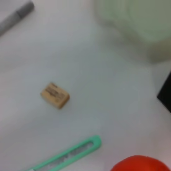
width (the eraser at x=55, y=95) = 3.4 cm
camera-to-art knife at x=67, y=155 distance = 25.7 cm
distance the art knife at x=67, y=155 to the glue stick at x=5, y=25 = 22.5 cm
